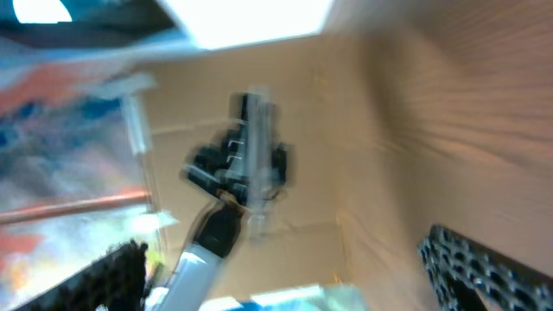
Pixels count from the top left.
Prompt: Guess how far the spot at 356,149 is from the lens. Answer in millimetres.
Response: 609

Prompt: Let me know the depth of the spot at 454,272. Answer in millimetres.
Response: 76

Prompt: which is deeper the spot at 299,83 or the spot at 505,63
Response: spot at 299,83

Prompt: What's the z-distance of the spot at 57,248 from the camera? Answer in millimetres.
Response: 919

Prompt: distance from camera to the spot at 160,129? Answer in millimetres.
Response: 847

Prompt: The spot at 278,273 is how far from the camera? Answer in millimetres.
Response: 928

